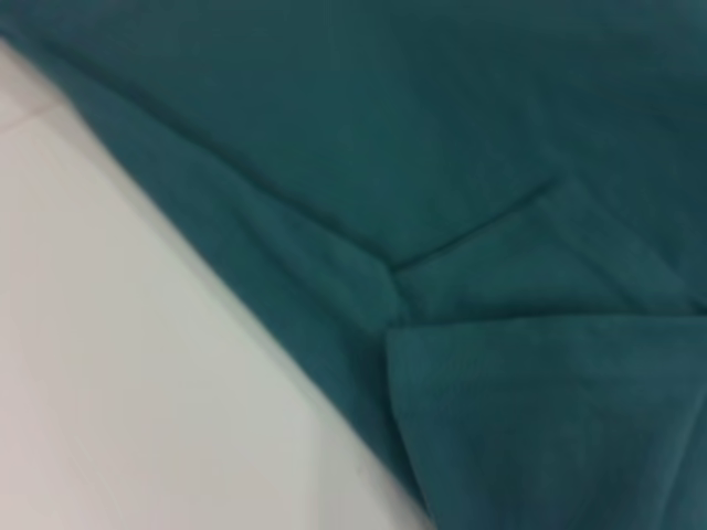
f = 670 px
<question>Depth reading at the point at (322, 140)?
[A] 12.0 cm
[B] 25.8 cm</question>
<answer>B</answer>
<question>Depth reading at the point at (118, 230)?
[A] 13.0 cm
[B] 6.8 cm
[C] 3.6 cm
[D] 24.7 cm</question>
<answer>D</answer>
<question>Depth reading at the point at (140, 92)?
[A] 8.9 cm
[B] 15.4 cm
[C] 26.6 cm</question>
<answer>C</answer>
